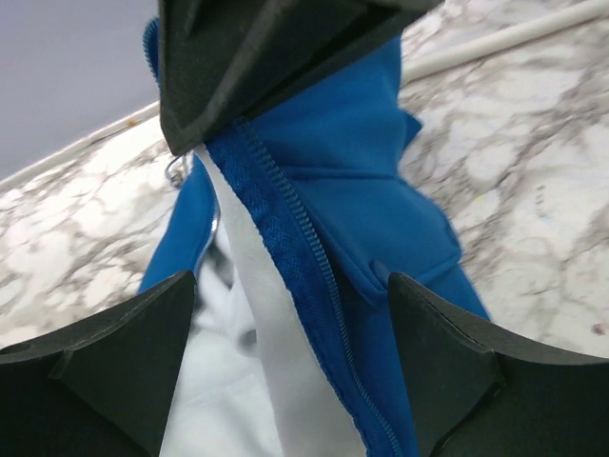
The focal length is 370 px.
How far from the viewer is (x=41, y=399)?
6.3cm

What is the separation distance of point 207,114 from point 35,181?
1.888 ft

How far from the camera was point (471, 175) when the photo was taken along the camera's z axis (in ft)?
1.390

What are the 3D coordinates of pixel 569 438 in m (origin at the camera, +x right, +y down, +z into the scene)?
(0.037, 0.029, 0.052)

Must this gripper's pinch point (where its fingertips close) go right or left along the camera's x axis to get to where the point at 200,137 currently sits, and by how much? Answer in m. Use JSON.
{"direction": "left", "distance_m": 0.026}

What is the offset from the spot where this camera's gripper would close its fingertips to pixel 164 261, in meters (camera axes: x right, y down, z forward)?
(-0.133, 0.009, 0.214)

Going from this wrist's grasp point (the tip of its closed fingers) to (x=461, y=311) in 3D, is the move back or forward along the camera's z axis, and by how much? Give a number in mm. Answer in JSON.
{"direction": "back", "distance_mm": 48}

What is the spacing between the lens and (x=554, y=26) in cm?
51.8

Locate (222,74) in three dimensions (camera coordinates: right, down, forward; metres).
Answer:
(-0.022, -0.041, 0.097)

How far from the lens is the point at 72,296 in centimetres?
42.3

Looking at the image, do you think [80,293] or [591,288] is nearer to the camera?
[591,288]

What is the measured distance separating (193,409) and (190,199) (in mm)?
199

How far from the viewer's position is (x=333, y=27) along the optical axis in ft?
0.252

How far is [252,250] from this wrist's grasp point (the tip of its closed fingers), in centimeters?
3.1

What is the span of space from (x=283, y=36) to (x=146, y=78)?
0.595 metres

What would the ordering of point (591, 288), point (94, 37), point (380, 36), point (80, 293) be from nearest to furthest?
point (380, 36), point (591, 288), point (80, 293), point (94, 37)

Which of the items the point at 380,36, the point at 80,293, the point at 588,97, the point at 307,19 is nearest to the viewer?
the point at 307,19

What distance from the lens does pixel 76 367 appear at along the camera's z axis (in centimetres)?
7.3

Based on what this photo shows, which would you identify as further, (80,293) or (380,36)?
(80,293)

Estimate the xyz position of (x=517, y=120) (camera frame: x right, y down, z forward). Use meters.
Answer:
(0.259, -0.139, 0.457)

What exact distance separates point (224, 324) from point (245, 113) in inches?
10.30

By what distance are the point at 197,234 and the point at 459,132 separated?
1.101 feet

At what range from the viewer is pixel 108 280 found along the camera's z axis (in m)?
0.427

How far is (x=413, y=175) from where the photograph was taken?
436 mm

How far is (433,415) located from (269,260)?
0.215 ft

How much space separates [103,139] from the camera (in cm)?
57.4

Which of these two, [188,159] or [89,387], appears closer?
[89,387]
